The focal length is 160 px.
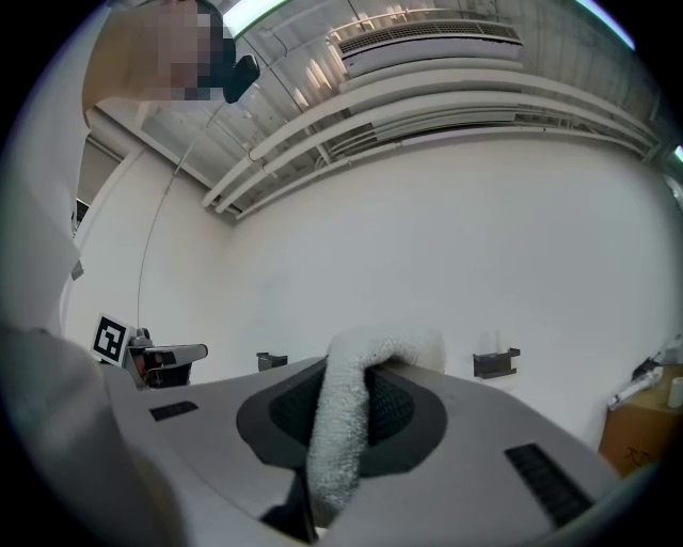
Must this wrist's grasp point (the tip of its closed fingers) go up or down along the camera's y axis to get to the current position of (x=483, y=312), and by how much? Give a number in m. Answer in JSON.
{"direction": "down", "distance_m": 0.127}

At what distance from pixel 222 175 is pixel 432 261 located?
260.4 centimetres

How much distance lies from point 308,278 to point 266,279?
0.466 meters

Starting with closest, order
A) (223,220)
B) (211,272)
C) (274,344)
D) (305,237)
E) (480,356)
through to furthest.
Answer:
(480,356), (274,344), (305,237), (211,272), (223,220)

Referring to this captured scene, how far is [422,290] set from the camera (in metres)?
0.773

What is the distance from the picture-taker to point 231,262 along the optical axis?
5.642ft

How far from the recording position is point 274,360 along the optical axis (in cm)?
88.5

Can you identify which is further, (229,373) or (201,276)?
(201,276)

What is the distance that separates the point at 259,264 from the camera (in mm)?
1423

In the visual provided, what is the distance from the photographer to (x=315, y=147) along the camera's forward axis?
1.548 m

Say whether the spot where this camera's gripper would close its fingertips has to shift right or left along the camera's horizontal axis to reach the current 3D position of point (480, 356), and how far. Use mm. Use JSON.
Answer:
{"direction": "right", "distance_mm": 613}

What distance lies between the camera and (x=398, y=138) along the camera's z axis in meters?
1.168

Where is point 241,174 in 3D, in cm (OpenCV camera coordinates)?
(-129.6, -129.6, 169.2)

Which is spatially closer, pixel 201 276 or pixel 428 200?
pixel 428 200

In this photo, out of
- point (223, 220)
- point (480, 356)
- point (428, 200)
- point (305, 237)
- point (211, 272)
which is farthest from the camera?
point (223, 220)

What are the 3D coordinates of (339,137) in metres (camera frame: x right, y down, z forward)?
(-0.016, -1.303, 1.254)

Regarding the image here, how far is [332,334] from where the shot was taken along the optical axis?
0.895 meters

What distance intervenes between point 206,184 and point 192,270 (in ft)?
3.690

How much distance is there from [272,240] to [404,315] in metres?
1.315

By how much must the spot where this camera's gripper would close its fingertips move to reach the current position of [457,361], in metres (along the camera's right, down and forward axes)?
(0.537, 0.347, 0.484)

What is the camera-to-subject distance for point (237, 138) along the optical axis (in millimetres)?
1285

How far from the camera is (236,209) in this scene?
6.331 feet

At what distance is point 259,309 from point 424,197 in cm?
148.7

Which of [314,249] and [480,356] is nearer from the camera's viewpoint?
[480,356]

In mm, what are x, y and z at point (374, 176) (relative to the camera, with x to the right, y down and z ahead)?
(267, -806, 1193)

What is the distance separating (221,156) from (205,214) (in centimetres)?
76.3

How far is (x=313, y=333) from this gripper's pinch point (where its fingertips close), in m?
0.915
